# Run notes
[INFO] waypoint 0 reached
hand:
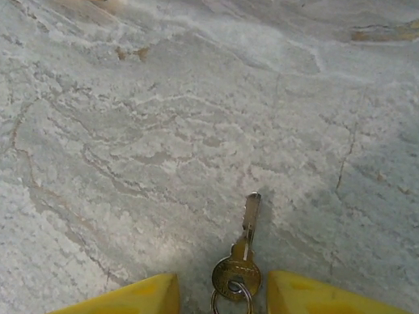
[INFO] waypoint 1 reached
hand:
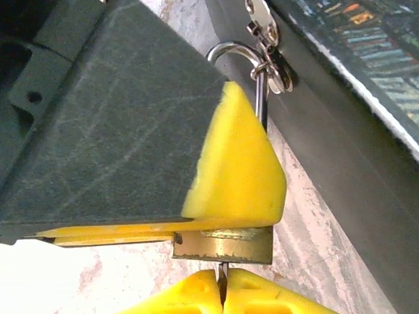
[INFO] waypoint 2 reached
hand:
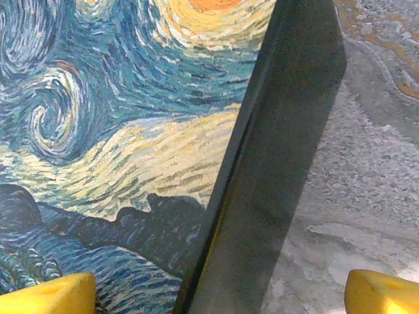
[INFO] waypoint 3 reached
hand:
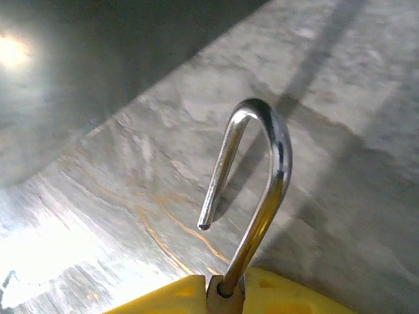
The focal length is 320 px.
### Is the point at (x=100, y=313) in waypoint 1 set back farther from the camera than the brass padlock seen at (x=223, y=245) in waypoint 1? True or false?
true

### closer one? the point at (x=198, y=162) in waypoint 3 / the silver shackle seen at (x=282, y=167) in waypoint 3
the silver shackle seen at (x=282, y=167) in waypoint 3

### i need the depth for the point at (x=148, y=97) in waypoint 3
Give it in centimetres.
10.7 cm

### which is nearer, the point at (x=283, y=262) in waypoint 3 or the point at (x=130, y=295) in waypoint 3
the point at (x=283, y=262) in waypoint 3

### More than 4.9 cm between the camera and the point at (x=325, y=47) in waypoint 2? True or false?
true

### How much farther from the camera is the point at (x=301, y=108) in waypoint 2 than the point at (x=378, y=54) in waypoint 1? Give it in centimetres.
3.8 cm

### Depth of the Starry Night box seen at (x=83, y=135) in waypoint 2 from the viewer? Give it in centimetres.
10.4 cm

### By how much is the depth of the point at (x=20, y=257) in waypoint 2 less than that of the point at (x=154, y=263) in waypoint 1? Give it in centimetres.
5.4 cm

